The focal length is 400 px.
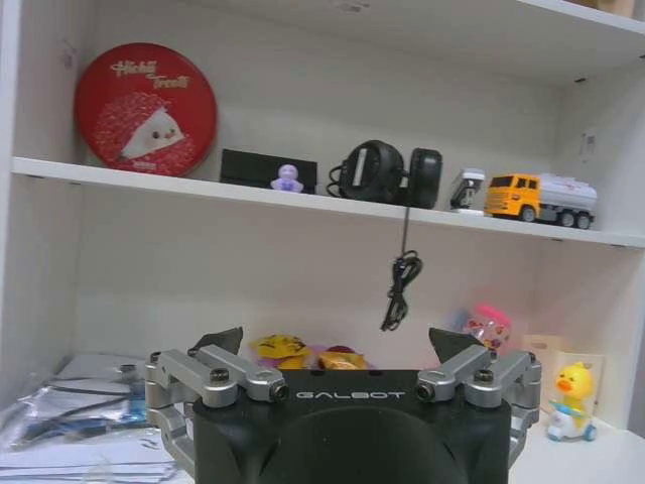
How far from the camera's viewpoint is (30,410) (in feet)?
1.580

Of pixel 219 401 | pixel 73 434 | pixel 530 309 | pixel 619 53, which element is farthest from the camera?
pixel 530 309

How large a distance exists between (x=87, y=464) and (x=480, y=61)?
0.926m

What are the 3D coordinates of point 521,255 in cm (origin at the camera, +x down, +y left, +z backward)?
(2.4, -46.5, -89.8)

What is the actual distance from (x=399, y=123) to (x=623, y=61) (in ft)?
1.385

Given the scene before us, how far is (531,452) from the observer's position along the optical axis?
596 millimetres

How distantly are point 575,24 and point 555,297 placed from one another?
53.0 cm

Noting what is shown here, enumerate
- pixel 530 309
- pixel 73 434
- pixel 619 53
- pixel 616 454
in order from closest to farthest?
pixel 73 434
pixel 616 454
pixel 619 53
pixel 530 309

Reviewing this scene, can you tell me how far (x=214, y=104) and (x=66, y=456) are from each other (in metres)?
0.533

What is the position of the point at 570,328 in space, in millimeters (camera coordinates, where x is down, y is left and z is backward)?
(172, -523, -809)

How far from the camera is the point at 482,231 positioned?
0.867 meters

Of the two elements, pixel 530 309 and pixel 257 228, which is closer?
pixel 257 228

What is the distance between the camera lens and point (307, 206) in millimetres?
536

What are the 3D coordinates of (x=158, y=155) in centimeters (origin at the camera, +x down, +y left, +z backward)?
(-14.5, 25.9, -64.0)

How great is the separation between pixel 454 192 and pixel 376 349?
0.365m

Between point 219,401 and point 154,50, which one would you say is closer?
point 219,401

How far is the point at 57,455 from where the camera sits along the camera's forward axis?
0.448 m

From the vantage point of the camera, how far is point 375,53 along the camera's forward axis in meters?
0.780

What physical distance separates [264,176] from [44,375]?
17.81 inches

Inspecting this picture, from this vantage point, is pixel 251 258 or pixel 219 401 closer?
pixel 219 401

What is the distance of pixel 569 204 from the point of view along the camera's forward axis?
71.4 centimetres

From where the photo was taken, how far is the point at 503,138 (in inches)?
33.96

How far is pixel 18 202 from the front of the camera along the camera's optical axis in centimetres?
47.9
